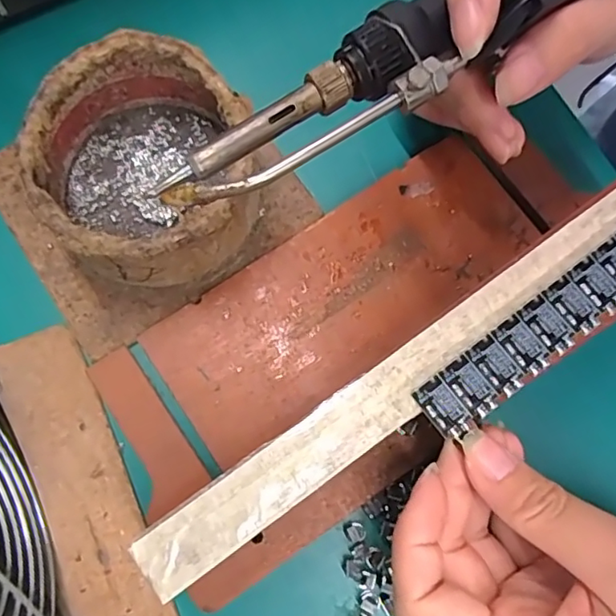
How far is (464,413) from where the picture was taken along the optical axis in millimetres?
176

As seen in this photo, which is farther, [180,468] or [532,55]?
[180,468]

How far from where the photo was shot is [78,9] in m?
0.266

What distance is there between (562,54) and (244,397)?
0.154 m

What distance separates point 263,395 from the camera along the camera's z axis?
0.688 ft

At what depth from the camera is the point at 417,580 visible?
15.5cm

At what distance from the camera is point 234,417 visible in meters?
0.207

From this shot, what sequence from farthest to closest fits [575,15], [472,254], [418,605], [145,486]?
[472,254], [145,486], [575,15], [418,605]

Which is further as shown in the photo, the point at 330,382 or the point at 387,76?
the point at 330,382

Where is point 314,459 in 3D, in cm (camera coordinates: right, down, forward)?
(0.2, 4.8, 17.2)

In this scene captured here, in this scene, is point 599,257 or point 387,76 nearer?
point 387,76

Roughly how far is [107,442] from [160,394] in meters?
0.027

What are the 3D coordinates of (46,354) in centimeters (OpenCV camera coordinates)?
(-10.3, 1.9, 21.7)

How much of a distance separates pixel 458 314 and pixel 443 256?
45 mm

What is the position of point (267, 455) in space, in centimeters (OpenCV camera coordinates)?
(-1.3, 4.7, 17.3)

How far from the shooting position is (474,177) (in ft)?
0.776

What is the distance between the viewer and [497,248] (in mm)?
227

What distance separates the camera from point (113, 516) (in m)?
0.201

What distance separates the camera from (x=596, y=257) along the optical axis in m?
0.191

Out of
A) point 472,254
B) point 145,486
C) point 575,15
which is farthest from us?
point 472,254

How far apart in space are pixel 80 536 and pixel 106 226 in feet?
0.398

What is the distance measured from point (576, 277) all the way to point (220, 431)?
0.135 m

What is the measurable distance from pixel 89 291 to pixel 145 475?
76 mm
